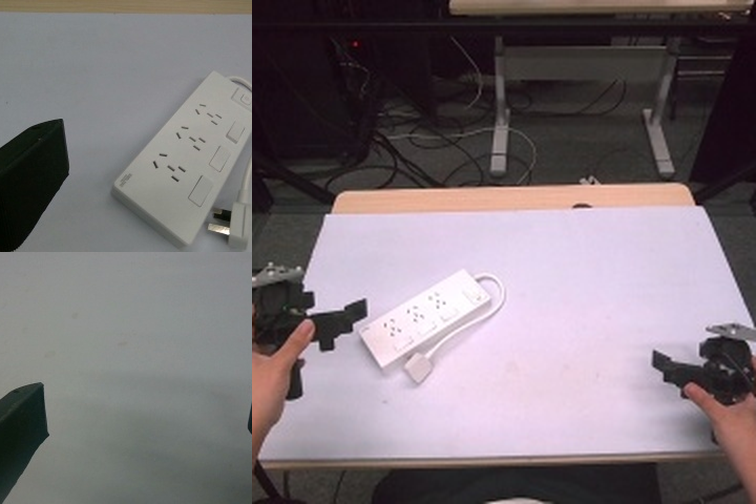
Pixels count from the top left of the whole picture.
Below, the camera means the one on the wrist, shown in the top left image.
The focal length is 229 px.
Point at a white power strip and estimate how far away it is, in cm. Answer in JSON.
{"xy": [192, 155], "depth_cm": 23.8}
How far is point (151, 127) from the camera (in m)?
0.277
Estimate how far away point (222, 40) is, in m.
0.407
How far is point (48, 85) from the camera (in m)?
0.280
